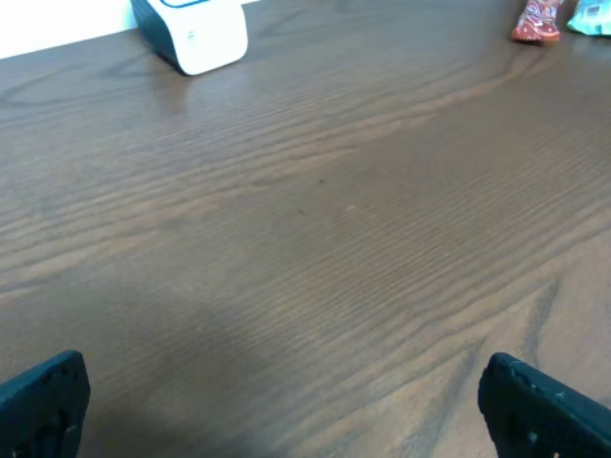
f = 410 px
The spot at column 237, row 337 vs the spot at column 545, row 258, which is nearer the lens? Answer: The spot at column 237, row 337.
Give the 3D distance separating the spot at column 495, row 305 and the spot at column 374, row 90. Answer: 0.263 meters.
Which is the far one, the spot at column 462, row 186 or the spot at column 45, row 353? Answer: The spot at column 462, row 186.
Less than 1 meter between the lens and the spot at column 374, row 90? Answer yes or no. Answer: Yes.
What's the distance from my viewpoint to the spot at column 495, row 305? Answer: 0.269 meters.
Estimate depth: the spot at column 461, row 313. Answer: 0.263 meters.
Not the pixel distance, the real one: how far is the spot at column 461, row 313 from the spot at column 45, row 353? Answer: 0.248 meters.
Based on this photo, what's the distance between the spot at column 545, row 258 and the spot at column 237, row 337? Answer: 0.221 meters.
